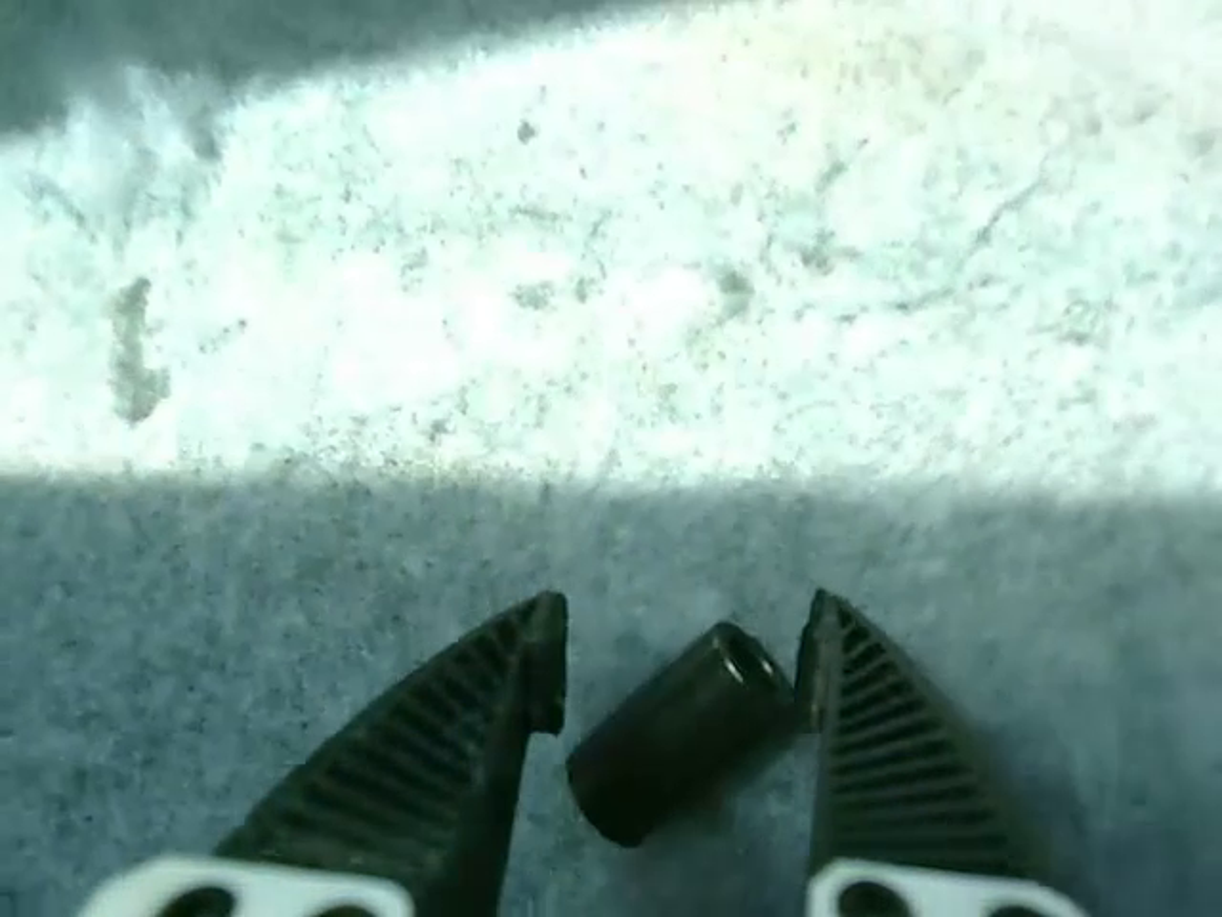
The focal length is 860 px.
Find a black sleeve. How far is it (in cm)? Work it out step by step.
Location: (678, 730)
Endpoints: (579, 809), (774, 662)
Size in the image = √((774 − 579)² + (809 − 662)²) = 244 px
Physical size ≈ 3.8 cm
Distance from the camera = focal length × physical size ÷ size in the image = 860 × 3.8 ÷ 244 = 13.4 cm
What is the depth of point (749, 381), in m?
0.135
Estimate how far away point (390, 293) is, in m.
0.153
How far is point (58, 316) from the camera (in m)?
0.178
